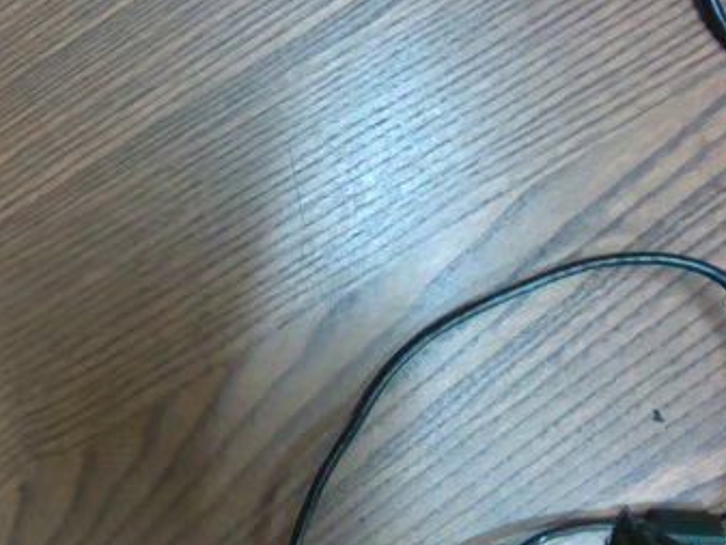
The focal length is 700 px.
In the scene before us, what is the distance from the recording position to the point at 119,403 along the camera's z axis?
0.258 metres

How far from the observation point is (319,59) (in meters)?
0.261

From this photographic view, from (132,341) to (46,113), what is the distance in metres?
0.091

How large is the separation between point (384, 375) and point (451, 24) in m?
0.131

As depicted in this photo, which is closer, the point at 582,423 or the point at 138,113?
the point at 138,113

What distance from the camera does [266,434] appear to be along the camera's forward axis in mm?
264

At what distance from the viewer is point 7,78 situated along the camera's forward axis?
25.0 cm

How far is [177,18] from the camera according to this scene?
0.256 meters

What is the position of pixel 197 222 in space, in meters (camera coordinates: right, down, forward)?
(-0.063, -0.019, 0.258)

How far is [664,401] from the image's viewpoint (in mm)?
279

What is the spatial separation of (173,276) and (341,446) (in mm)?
91

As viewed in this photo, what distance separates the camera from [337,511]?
26.8cm

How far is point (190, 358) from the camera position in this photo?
26.0cm

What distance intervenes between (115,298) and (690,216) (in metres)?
0.217

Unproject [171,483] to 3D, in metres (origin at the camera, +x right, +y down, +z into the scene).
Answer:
(-0.074, 0.082, 0.261)

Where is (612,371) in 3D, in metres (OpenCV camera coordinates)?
(0.093, 0.038, 0.276)

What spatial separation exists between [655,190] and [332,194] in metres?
0.119

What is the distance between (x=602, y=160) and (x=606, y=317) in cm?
5.8

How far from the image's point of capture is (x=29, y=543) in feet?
0.839
